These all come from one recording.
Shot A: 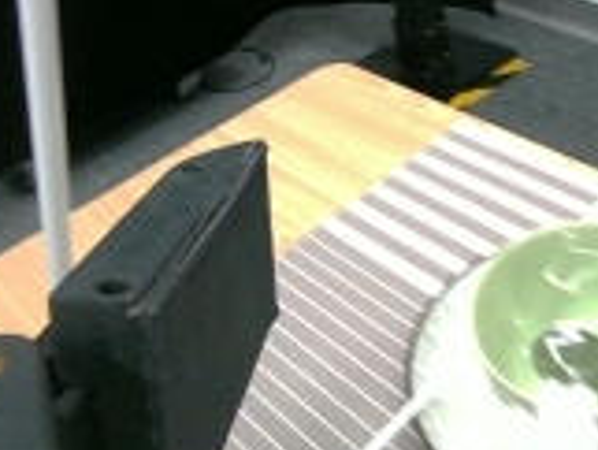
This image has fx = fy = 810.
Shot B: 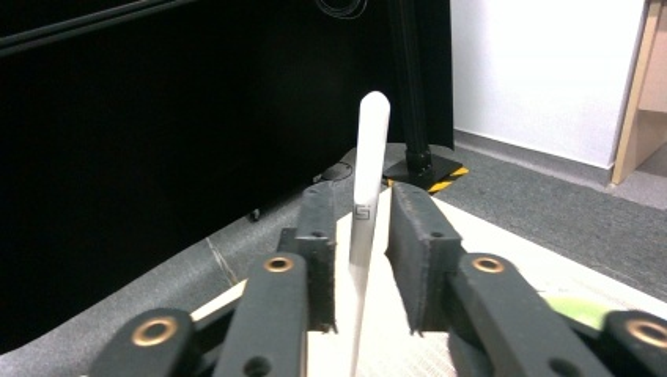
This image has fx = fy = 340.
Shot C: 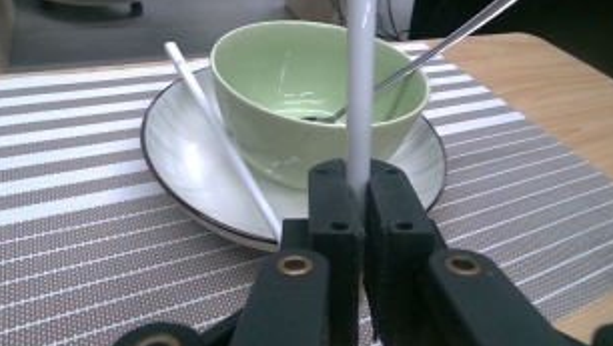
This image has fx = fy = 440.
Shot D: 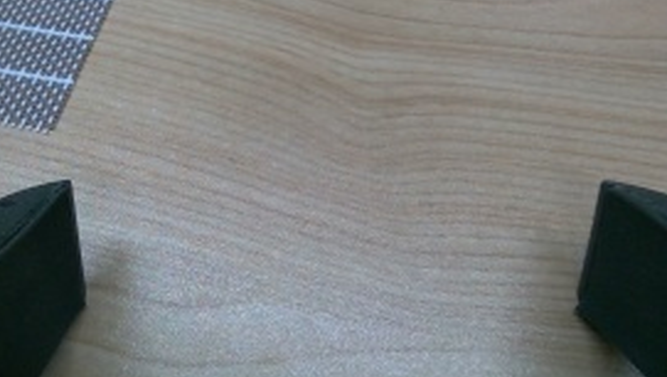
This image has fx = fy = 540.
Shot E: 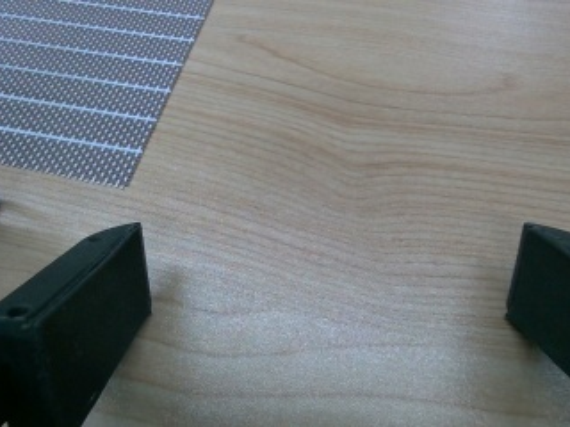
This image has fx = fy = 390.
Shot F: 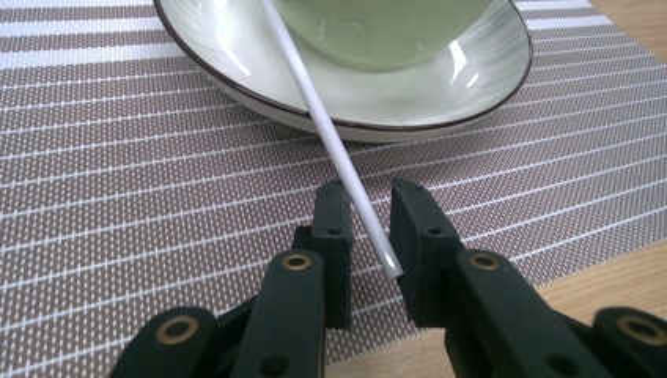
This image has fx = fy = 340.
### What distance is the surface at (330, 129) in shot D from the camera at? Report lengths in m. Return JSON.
{"result_m": 0.11}

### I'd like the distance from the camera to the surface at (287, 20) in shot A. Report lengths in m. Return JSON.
{"result_m": 2.08}

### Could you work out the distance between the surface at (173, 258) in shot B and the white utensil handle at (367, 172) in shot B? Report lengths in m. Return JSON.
{"result_m": 1.71}

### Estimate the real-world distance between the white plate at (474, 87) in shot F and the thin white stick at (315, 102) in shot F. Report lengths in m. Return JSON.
{"result_m": 0.11}

